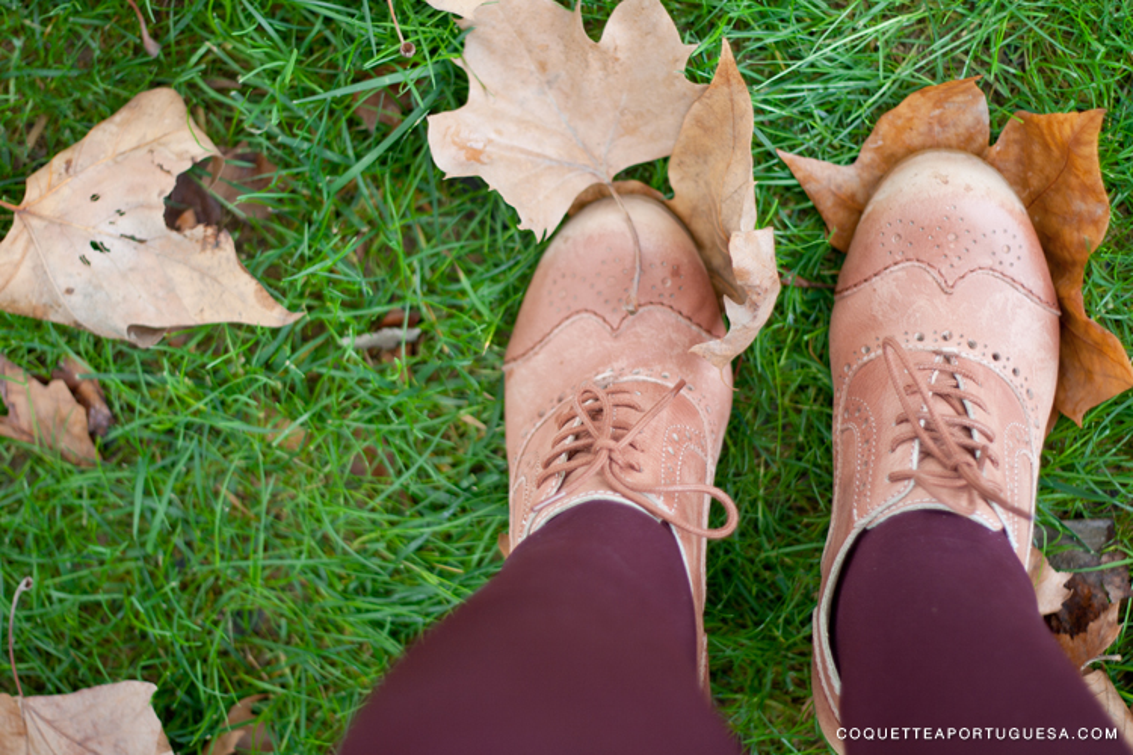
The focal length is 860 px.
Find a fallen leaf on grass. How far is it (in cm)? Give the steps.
Position in the image: (725, 207)
Edges: (722, 44), (740, 349)
Apparent span = √((740 - 722)² + (349 - 44)²) = 306 px
True span ≈ 11.7 cm
Depth = focal length × true span / apparent span = 860 × 11.7 / 306 = 32.9 cm
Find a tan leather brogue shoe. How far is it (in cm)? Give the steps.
Position in the image: (935, 369)
Edges: (840, 749), (972, 156)
Apparent span = √((972 - 840)² + (749 - 156)²) = 608 px
True span ≈ 25.3 cm
Depth = focal length × true span / apparent span = 860 × 25.3 / 608 = 35.8 cm
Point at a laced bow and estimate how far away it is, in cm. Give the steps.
Position in the image: (611, 453)
Edges: (558, 416), (734, 529)
Apparent span = √((734 - 558)² + (529 - 416)²) = 209 px
True span ≈ 8.9 cm
Depth = focal length × true span / apparent span = 860 × 8.9 / 209 = 36.6 cm
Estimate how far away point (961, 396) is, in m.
0.346
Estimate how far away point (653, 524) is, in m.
0.342
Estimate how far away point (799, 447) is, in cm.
39.3
